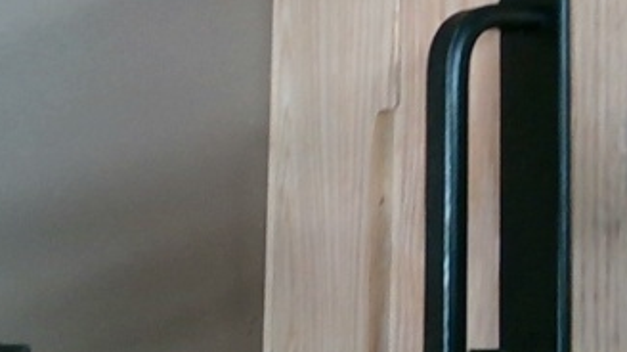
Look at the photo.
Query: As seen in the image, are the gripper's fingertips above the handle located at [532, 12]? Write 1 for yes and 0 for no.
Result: 0
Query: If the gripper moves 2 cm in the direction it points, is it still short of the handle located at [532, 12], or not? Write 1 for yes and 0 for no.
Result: 1
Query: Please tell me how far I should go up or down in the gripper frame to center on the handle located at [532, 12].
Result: 6.5 cm up
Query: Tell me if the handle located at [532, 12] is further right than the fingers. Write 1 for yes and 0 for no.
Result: 1
